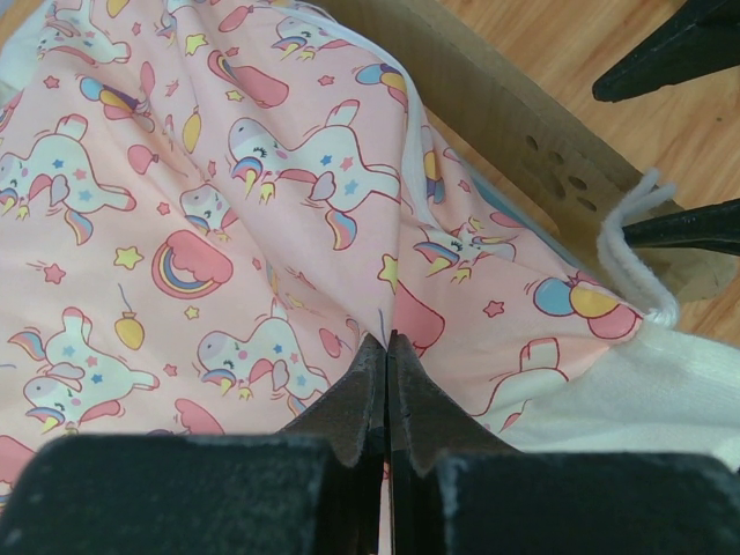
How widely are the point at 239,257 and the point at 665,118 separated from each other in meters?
0.343

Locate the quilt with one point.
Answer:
[241, 230]

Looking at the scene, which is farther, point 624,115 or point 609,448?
point 624,115

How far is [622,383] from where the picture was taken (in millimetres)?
129

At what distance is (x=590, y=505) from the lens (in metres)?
0.031

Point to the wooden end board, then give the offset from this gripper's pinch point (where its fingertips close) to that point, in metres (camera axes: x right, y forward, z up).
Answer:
(519, 115), offset (0.070, 0.098, 0.100)

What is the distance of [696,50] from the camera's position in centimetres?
15.4

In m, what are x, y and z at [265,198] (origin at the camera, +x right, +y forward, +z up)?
(-0.033, 0.161, 0.025)

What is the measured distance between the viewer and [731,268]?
0.224m

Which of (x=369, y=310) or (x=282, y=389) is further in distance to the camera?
(x=282, y=389)

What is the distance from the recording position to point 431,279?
0.160 m

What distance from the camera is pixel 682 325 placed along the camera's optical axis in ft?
1.158

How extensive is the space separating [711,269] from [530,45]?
255mm

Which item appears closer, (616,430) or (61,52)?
(616,430)

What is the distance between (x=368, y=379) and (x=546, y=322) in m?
0.059

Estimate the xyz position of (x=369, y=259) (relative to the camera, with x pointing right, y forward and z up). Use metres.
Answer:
(0.000, 0.136, 0.005)

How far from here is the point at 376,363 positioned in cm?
11.3

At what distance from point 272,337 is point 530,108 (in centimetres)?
16.1

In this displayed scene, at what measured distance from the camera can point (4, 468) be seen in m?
0.221
